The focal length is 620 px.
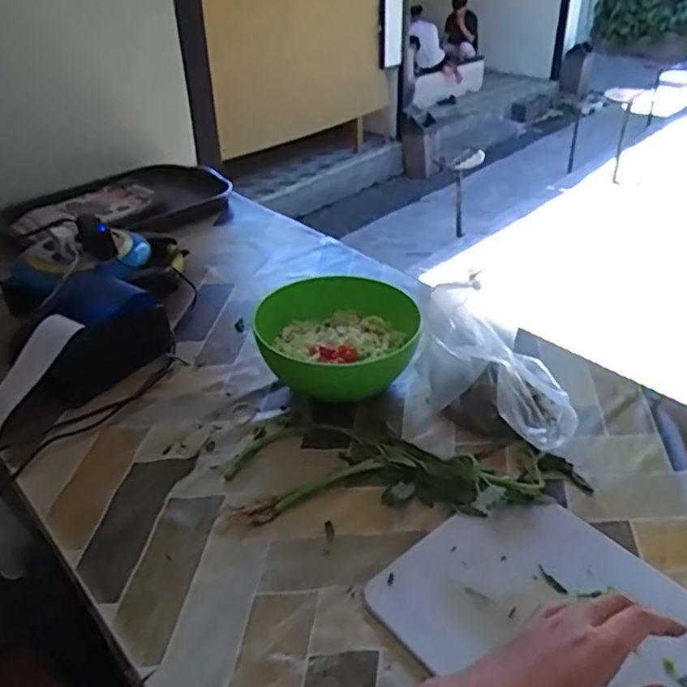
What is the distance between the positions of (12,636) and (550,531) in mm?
663

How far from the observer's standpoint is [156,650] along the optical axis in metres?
0.475

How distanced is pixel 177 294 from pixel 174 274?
0.029 metres

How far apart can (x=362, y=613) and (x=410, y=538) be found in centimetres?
8.3

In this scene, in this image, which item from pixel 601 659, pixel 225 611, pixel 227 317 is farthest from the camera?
pixel 227 317

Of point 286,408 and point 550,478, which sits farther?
point 286,408

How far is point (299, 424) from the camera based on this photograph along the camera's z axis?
670 mm

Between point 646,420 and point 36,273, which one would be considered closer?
point 646,420

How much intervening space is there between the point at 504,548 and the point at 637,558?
0.370 feet

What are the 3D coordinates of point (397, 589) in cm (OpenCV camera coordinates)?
(4.3, 20.0, 51.1)

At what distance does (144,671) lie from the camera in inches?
18.08

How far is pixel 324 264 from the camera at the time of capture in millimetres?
999

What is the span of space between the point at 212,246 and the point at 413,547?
672mm

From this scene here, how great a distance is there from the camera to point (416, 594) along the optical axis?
1.667 feet

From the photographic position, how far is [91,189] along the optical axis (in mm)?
1206

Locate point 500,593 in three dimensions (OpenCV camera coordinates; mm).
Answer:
(127, 202, 508)

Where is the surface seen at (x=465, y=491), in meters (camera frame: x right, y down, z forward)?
(0.112, 0.137, 0.581)

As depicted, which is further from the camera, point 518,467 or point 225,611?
point 518,467

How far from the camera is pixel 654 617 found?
1.198ft

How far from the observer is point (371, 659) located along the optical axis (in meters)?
0.466

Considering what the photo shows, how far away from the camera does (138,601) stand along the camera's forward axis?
1.670ft

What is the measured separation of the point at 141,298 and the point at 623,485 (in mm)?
566

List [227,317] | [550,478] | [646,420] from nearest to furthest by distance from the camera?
[550,478], [646,420], [227,317]
